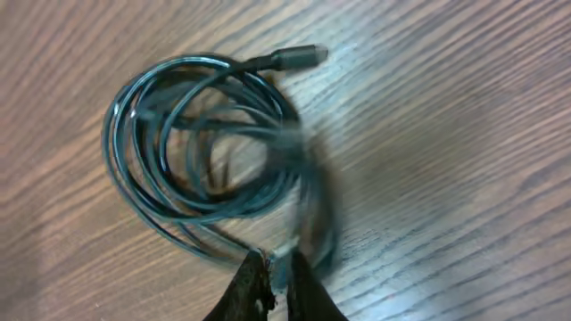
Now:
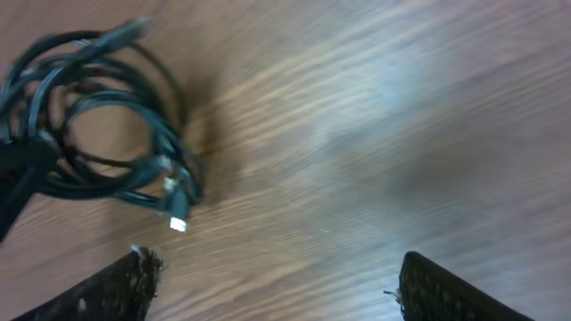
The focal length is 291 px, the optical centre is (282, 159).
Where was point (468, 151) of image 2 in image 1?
[436, 117]
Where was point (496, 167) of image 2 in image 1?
[473, 132]
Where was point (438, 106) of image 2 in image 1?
[390, 66]
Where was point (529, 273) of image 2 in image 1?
[538, 263]
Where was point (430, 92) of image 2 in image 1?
[377, 49]
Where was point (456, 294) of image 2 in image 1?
on the gripper
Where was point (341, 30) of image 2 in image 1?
out of view
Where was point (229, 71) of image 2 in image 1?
[125, 63]
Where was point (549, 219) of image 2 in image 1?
[548, 189]
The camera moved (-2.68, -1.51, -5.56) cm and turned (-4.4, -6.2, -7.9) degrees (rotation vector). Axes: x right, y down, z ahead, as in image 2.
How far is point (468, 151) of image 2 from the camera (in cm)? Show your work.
Match in image 1: (436, 117)
Lens distortion: small
Without the rotation = (436, 117) rotated by (4.4, 6.2, 7.9) degrees = (487, 116)
Shift in y = 116 - 151 = -35 px
Pixels from centre = 116 - 159 = -43 px
Depth = (focal length × move down - pixels from centre × move ahead) / shift = (291 × (-1.51) - (-43) × (-5.56)) / (-35) = (-439.41 - 239.08) / (-35) = -678.49 / (-35) = 19.4 cm
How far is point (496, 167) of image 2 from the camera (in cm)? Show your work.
Match in image 1: (473, 132)
Lens distortion: small
Without the rotation = (473, 132) rotated by (4.4, 6.2, 7.9) degrees = (527, 137)
Shift in x = 527 - 496 = 31 px
Pixels from centre = 527 - 282 = 245 px
Depth = (focal length × move right - pixels from centre × move ahead) / shift = (291 × (-2.68) - 245 × (-5.56)) / 31 = (-779.88 - (-1362.2)) / 31 = 582.32 / 31 = 18.8 cm
